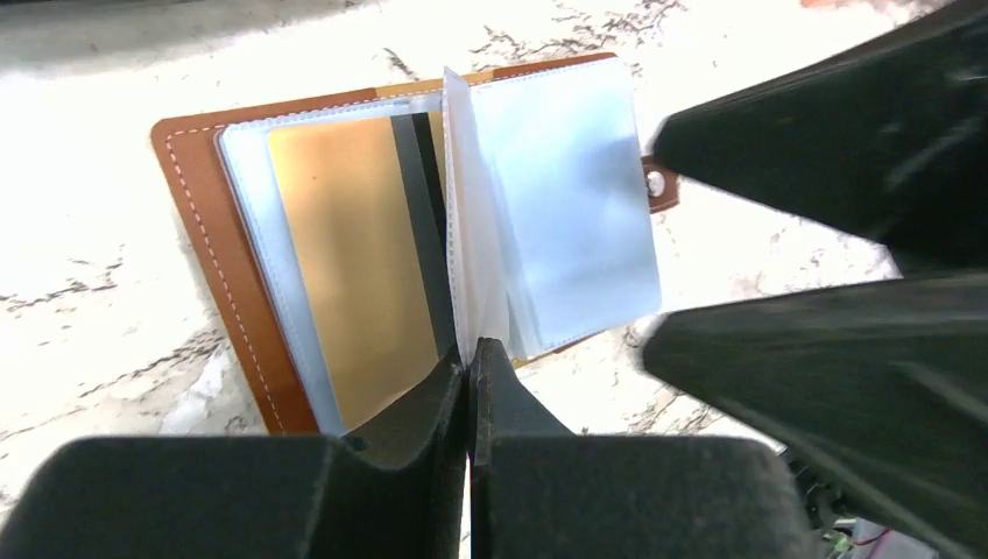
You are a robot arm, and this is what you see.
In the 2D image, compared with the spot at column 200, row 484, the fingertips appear higher.
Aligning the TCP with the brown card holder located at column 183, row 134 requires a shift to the left.
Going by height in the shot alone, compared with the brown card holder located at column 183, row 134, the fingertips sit lower.
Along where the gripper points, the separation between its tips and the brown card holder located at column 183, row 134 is 26 mm.
